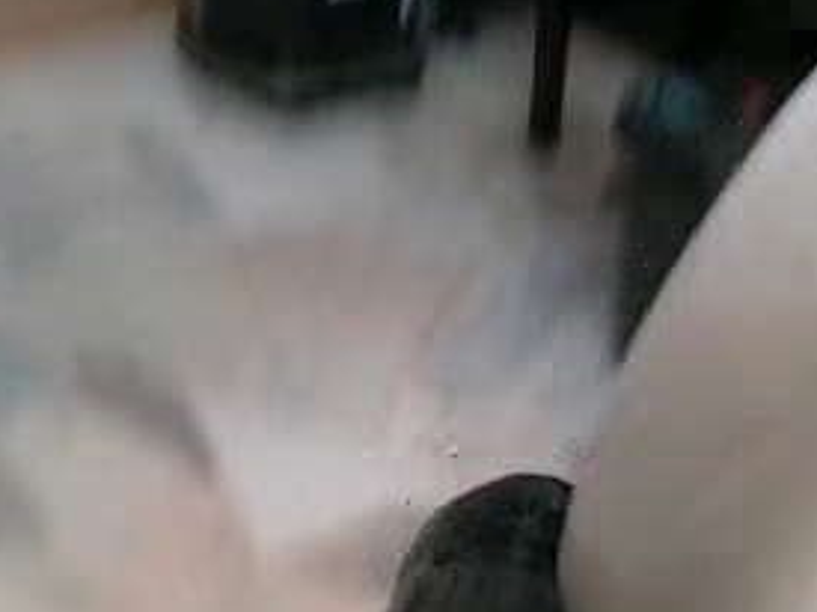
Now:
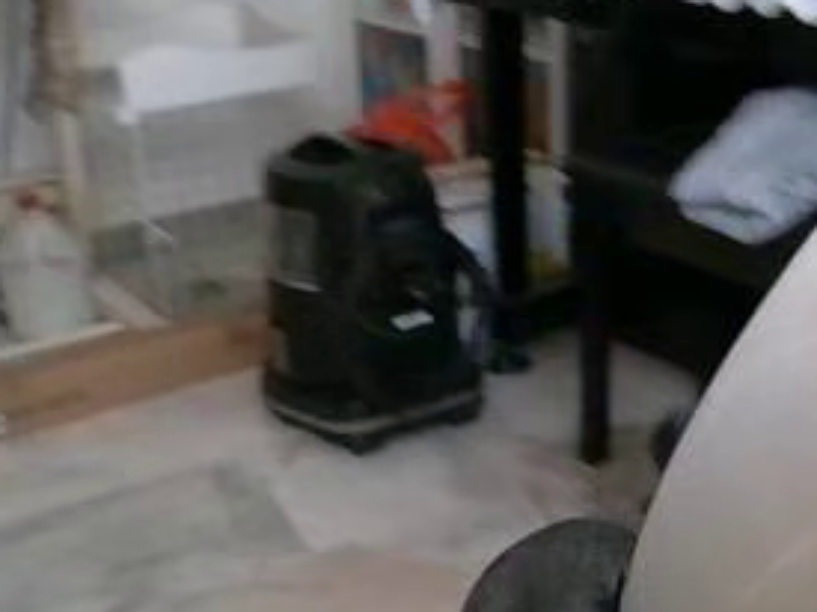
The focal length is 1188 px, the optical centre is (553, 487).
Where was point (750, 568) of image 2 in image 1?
moved
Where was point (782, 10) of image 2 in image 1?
out of view
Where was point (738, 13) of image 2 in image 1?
out of view
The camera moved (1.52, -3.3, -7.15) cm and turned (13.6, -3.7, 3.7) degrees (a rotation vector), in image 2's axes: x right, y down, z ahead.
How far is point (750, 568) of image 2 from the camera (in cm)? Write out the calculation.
Same point in image 1: it moved, so can't triangulate
Estimated depth ~ 6.3 cm
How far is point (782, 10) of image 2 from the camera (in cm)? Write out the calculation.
Same point in image 1: out of view, so can't triangulate
Estimated depth ~ 118.2 cm
